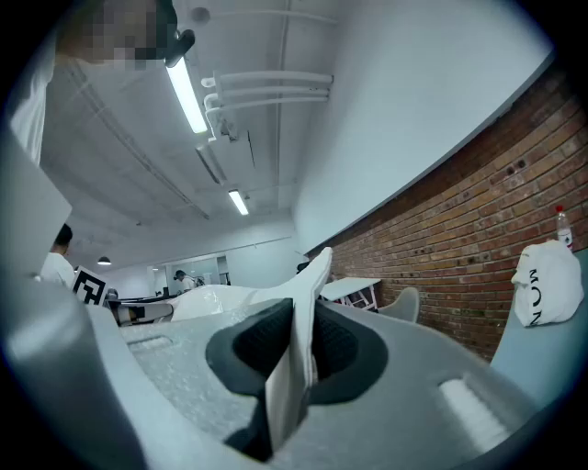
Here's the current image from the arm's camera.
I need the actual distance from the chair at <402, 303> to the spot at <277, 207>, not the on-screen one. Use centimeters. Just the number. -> 434.9
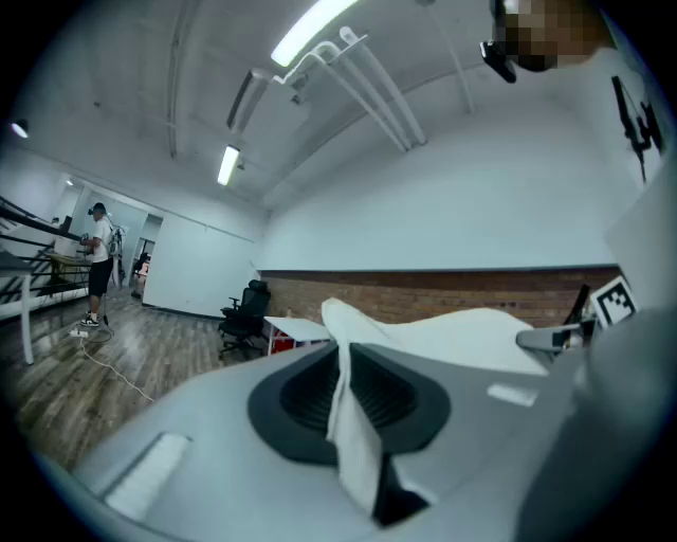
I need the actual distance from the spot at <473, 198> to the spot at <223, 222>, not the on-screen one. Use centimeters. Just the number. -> 451.1
